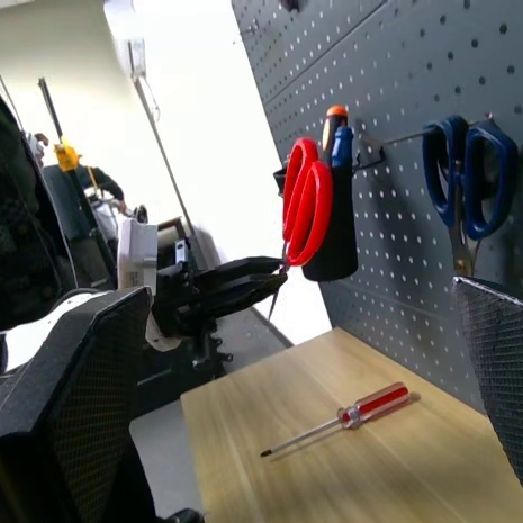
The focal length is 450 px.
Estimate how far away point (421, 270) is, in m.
0.459
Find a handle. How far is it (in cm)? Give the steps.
Location: (485, 134)
Endpoints: (485, 236), (494, 123)
Apparent size = sqrt((494 - 485)**2 + (236 - 123)**2) = 113 px
Physical size ~ 7.2 cm
Distance = focal length * physical size / apparent size = 450 * 7.2 / 113 = 28.7 cm
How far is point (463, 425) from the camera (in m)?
0.437
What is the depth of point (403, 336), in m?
0.558
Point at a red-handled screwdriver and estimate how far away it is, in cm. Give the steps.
Location: (387, 399)
Endpoints: (263, 457), (407, 391)
Apparent size = sqrt((407 - 263)**2 + (457 - 391)**2) = 158 px
Physical size ~ 18.1 cm
Distance = focal length * physical size / apparent size = 450 * 18.1 / 158 = 51.6 cm
